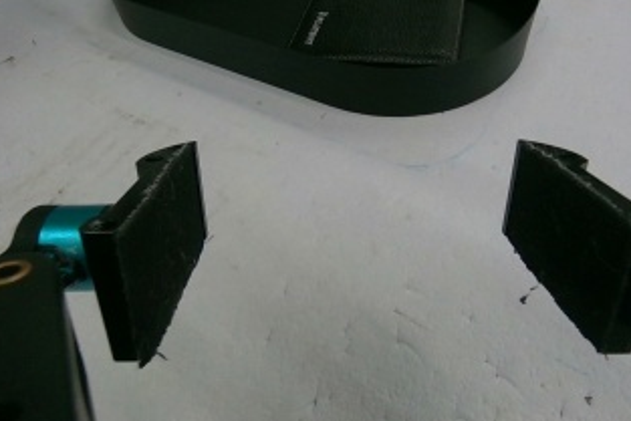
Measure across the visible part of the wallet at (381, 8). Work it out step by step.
Actual size ≈ 9.2 cm
Edge pixels: (310, 4), (462, 13)
Apparent size = √((462 − 310)² + (13 − 4)²) = 152 px
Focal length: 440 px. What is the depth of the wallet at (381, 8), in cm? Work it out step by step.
Distance = focal length × actual size / apparent size = 440 × 9.2 / 152 = 26.6 cm
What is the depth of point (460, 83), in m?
0.211
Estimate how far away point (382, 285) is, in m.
0.167
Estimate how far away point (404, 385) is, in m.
0.144
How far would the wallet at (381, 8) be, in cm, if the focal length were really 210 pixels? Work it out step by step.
Distance = focal length × actual size / apparent size = 210 × 9.2 / 152 = 12.7 cm
